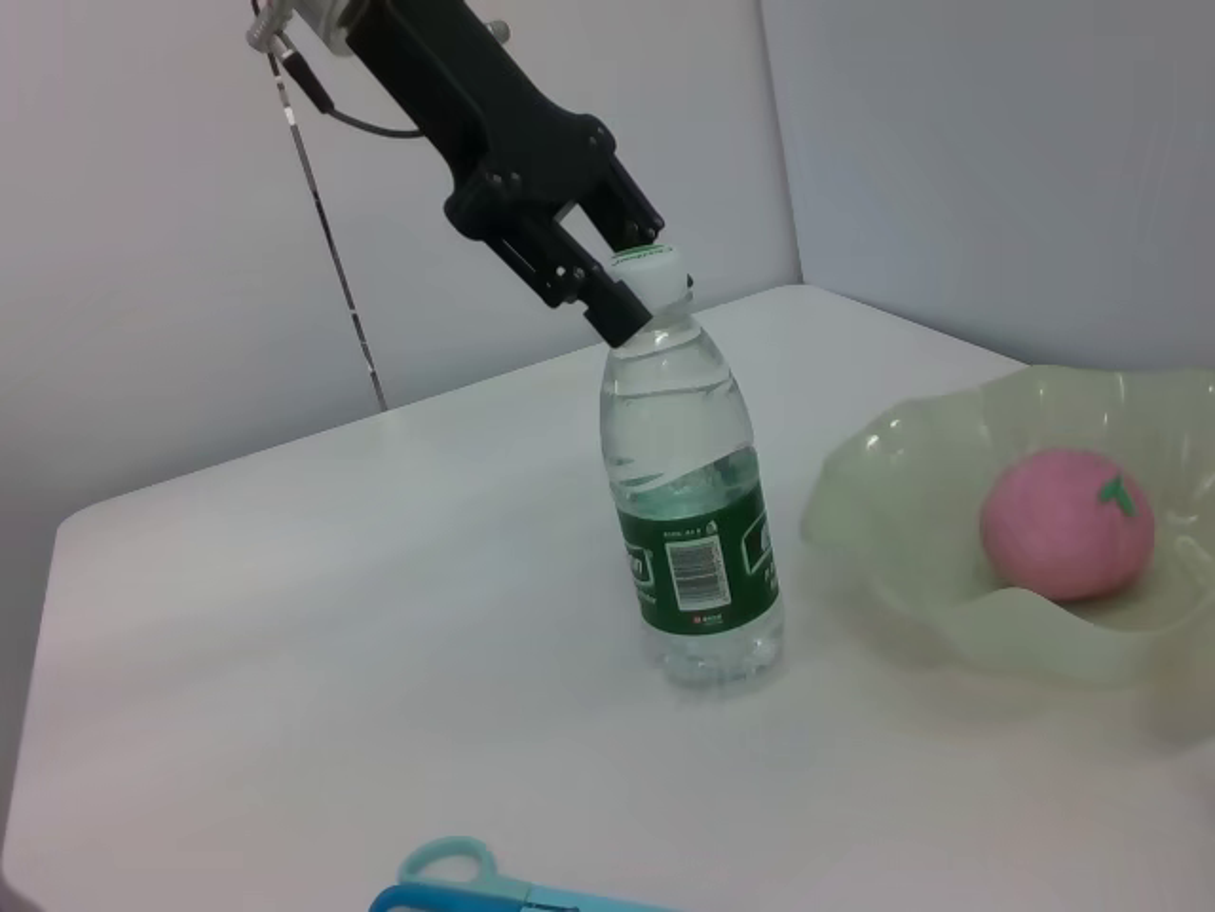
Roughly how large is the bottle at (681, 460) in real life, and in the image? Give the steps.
Actual span ≈ 17.7 cm
Opposite edges: (639, 250), (725, 680)
Apparent span = sqrt((725 - 639)^2 + (680 - 250)^2) = 439 px
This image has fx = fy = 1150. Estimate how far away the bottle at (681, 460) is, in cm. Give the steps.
Distance = focal length * actual span / apparent span = 1150 * 17.7 / 439 = 46.4 cm
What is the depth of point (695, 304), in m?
0.952
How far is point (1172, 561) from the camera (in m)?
0.493
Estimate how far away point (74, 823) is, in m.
0.486
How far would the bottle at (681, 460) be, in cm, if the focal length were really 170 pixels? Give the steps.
Distance = focal length * actual span / apparent span = 170 * 17.7 / 439 = 6.9 cm
